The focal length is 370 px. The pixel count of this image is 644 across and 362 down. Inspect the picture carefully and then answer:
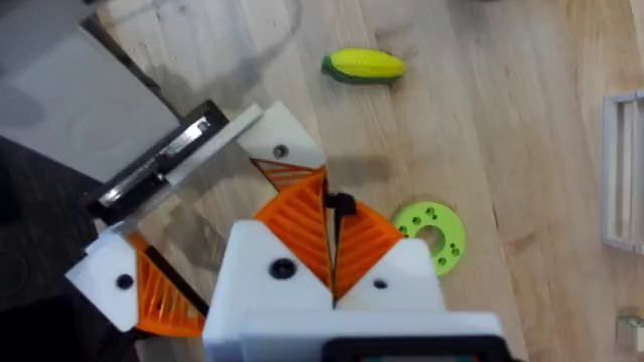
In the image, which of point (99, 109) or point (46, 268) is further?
point (46, 268)

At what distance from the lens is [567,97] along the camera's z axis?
1.479 feet

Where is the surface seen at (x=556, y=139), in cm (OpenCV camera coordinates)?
(28.3, -4.4, 45.2)

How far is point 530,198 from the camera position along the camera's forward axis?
1.488ft

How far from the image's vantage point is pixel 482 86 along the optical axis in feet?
1.44

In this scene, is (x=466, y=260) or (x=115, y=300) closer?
(x=115, y=300)

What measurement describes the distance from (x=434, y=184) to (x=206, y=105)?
30.1cm

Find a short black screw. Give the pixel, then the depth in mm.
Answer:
(343, 205), 181 mm

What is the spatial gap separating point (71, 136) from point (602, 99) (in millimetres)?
547

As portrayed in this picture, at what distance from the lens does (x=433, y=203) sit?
1.379ft

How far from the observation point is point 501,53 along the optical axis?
1.440ft

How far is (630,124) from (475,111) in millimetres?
190

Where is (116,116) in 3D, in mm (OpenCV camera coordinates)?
(-107, -30, 186)

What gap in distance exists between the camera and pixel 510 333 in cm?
46.0

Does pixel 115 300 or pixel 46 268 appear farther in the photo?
pixel 46 268

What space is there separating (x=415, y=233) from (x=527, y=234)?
153mm

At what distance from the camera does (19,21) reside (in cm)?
13.1

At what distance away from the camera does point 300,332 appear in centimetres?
10.2
